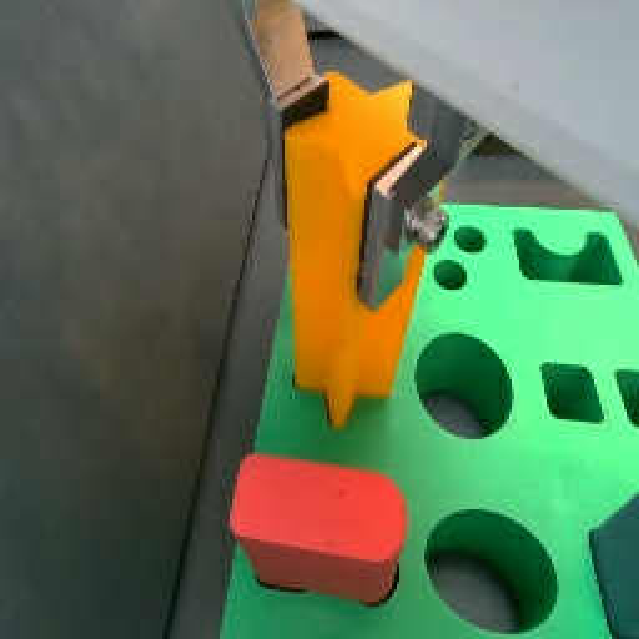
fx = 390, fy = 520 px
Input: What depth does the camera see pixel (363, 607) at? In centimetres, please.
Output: It's 16.7 cm away.
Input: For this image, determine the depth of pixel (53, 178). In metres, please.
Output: Its depth is about 0.239 m.
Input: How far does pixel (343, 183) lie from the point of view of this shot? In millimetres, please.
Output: Roughly 126 mm from the viewpoint.
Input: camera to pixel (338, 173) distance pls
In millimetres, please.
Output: The camera is 127 mm from pixel (338, 173).
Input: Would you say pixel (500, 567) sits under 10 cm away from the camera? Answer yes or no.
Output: No.
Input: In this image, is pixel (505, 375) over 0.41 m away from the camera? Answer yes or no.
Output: No.
